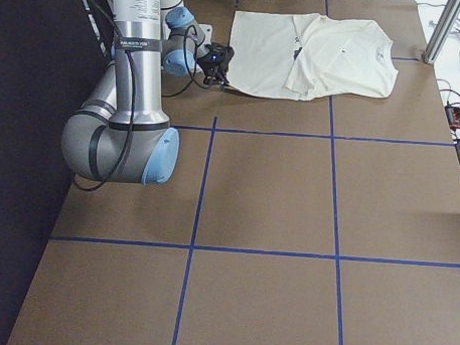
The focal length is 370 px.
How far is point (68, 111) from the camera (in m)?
1.167
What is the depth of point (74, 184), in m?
1.128
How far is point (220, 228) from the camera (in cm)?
105.1
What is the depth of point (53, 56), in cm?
106.5
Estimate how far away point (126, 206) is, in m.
1.089
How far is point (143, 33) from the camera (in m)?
0.680
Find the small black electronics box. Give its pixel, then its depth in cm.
(454, 114), 137.7 cm
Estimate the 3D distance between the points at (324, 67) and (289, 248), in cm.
71.5
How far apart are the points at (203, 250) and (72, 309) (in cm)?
34.7
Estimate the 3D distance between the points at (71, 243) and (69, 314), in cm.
18.5
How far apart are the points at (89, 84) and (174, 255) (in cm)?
68.2
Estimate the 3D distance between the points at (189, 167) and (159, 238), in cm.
23.9
